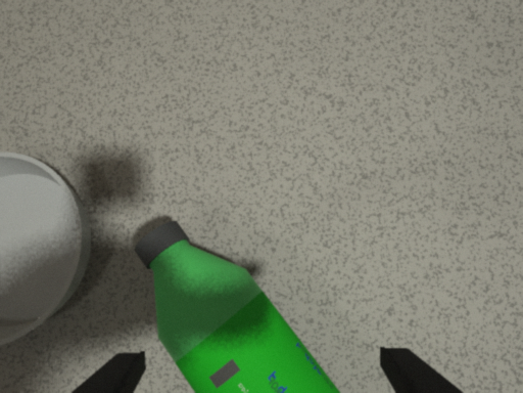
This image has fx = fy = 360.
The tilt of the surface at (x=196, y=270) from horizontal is 41 degrees.
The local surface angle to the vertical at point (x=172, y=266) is 61 degrees.
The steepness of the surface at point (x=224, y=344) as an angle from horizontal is 6 degrees.
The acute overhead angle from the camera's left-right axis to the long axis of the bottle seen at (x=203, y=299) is 52 degrees.
